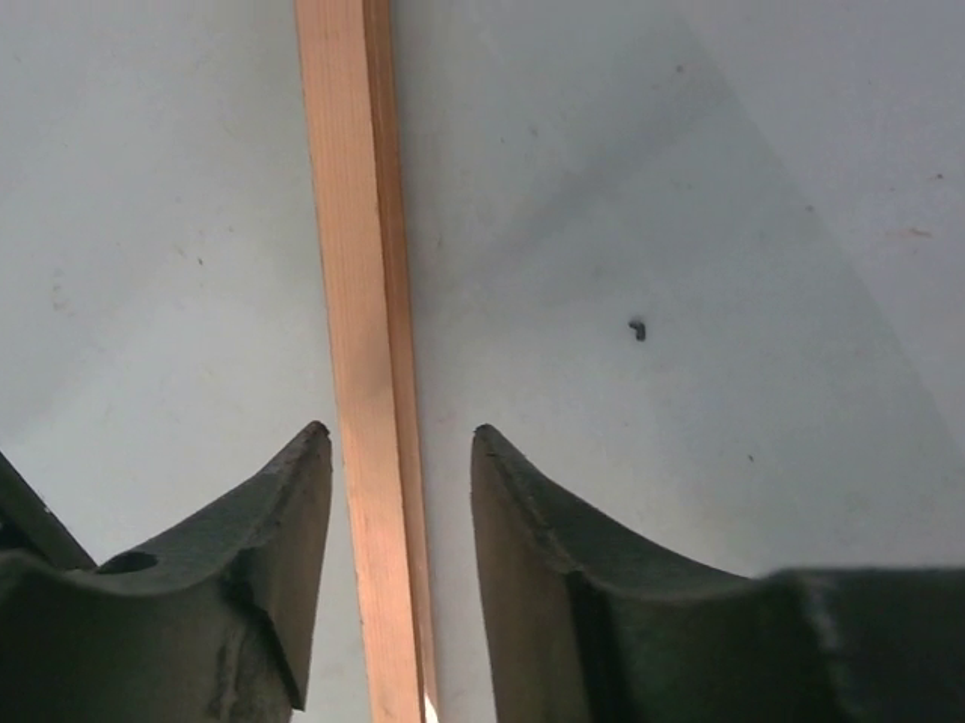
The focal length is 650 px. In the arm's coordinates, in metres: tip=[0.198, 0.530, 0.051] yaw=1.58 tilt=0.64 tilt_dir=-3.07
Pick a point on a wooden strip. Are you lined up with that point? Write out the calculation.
Wooden strip: at (346, 30)
Spot straight below the gripper: (402, 416)
Error right in the picture ≈ -0.012 m
Error up in the picture ≈ 0.088 m
Picture right, in the arm's axes = (cos(yaw), sin(yaw)) = (cos(1.58), sin(1.58)) = (-0.009, 1.000)
Picture up, in the arm's axes = (-sin(yaw), cos(yaw)) = (-1.000, -0.009)
Move = error right · picture right + error up · picture up = -0.012 · (-0.009, 1.000) + 0.088 · (-1.000, -0.009) = (-0.088, -0.013) m
Goal = tip + move = (0.198, 0.530) + (-0.088, -0.013) = (0.110, 0.517) m
Distance to move = √((-0.088)² + (-0.013)²) = 0.089 m
Lined up (within 0.02 m)? 0.089 ≥ 0.02, so no
